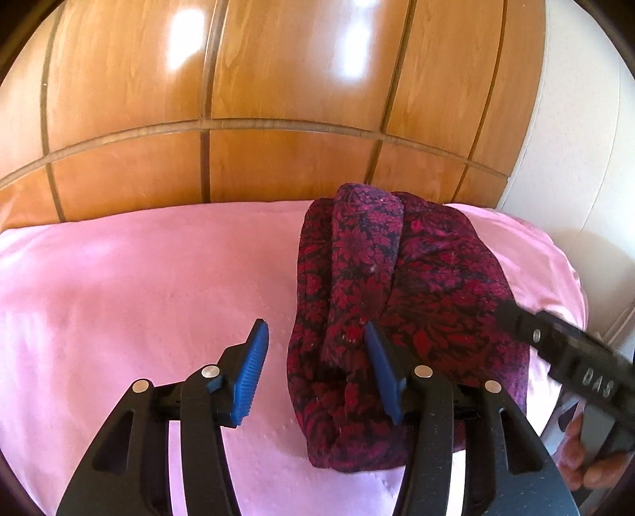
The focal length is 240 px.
Pixel <110, 287> further away than pixel <415, 319>? Yes
Along the viewing direction, how far away is pixel <264, 400> (centimeters)? Roughly is fine. 16 cm
Please compare pixel <294, 158> and pixel <401, 424> and say which is nearer to the camera. Pixel <401, 424>
Give me the depth of pixel <156, 284>. (in centimeters) Roughly is fine. 23 cm
